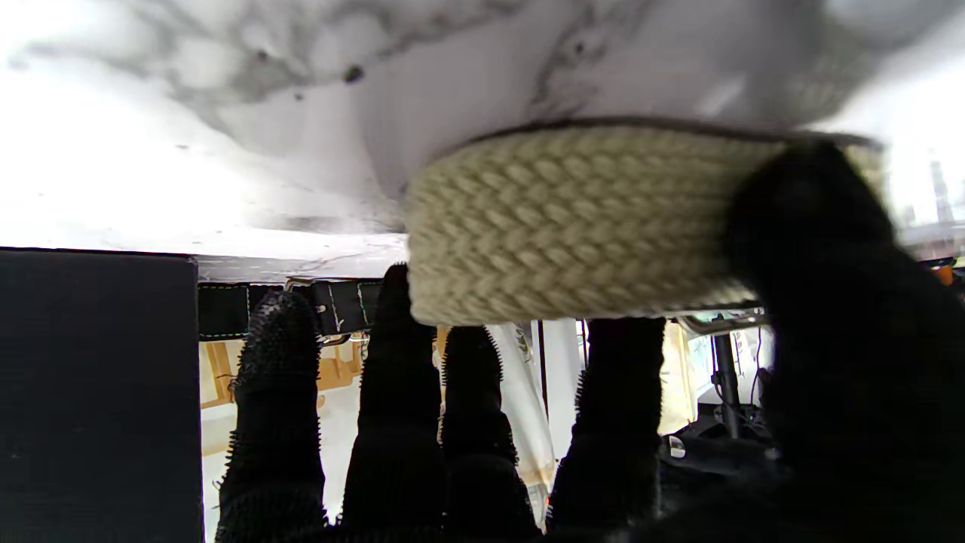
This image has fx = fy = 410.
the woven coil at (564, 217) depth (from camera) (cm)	7.0
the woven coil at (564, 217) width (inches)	1.3
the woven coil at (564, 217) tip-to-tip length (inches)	2.3
